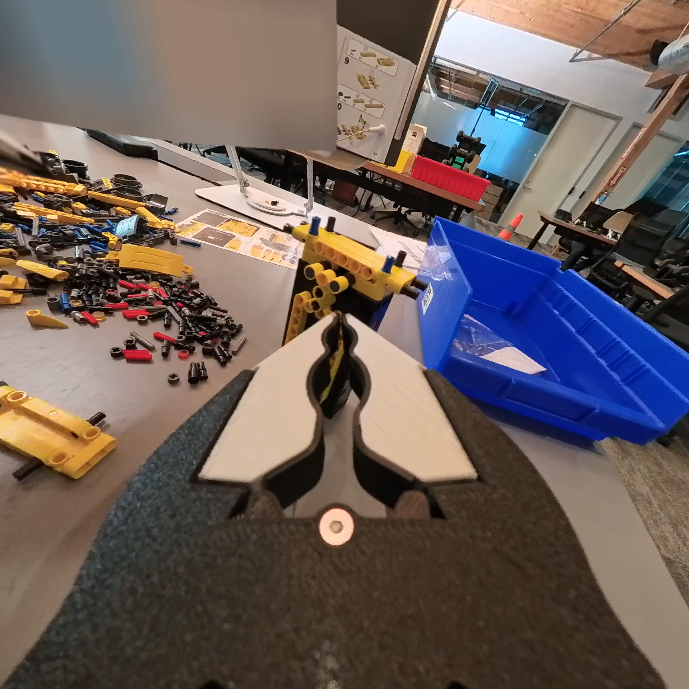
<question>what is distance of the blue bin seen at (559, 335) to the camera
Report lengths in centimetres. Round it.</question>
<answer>39 centimetres.</answer>
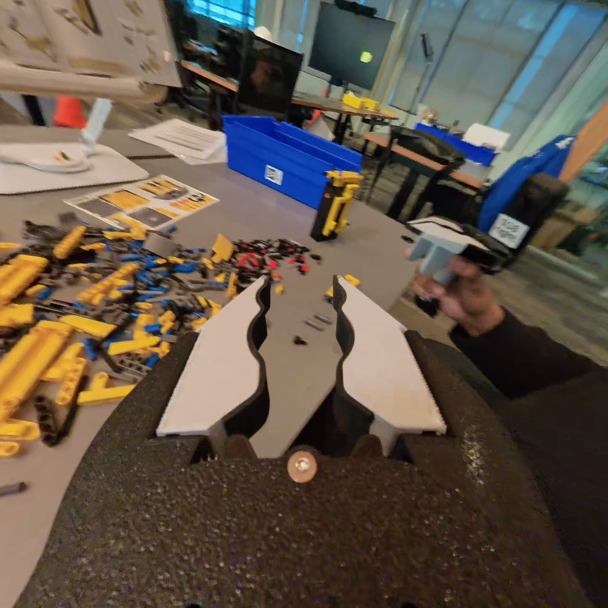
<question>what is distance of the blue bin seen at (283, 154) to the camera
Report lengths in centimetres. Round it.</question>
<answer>55 centimetres.</answer>
